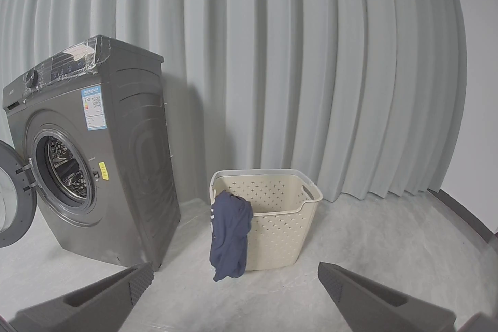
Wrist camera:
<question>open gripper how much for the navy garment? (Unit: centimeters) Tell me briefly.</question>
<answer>The navy garment is roughly 10.7 centimetres across.</answer>
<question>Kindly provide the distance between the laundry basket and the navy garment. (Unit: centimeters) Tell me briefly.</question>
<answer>Measured point to point, the laundry basket and the navy garment are 19.5 centimetres apart.</answer>
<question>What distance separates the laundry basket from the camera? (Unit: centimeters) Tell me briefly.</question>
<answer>The laundry basket appears at a camera distance of 55.0 centimetres.</answer>
